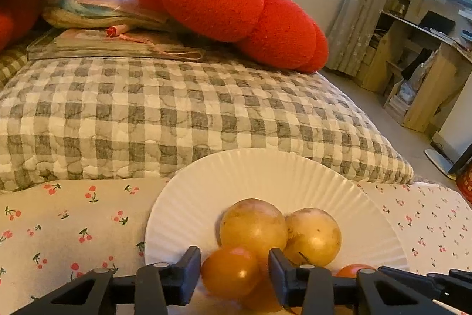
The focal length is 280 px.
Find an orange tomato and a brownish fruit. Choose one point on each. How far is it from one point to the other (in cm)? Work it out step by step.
Orange tomato: pixel (229, 273), depth ≈ 15.0 cm
Brownish fruit: pixel (254, 225), depth ≈ 19.0 cm
Difference across the image ≈ 2.8 cm
Depth difference = 19.0 - 15.0 = 4.0 cm
Straight-line distance = √(difference across the image² + depth difference²) = √(2.8² + 4.0²) = 4.9 cm
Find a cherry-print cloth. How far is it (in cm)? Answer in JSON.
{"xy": [14, 247], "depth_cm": 17.0}
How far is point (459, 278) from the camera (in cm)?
15.3
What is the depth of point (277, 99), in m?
0.307
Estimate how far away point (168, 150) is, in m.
0.250
